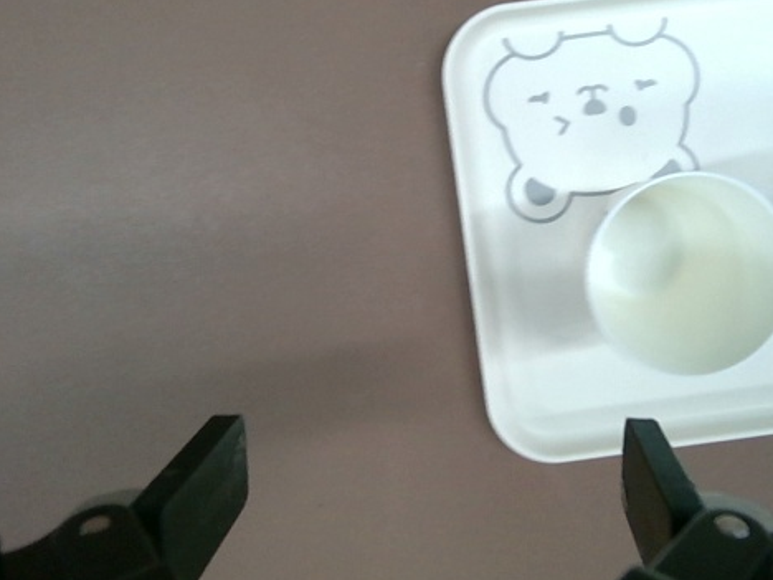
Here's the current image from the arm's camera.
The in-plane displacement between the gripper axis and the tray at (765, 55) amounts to 15.0 centimetres right and 12.4 centimetres up.
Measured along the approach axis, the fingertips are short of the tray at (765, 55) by 15.4 centimetres.
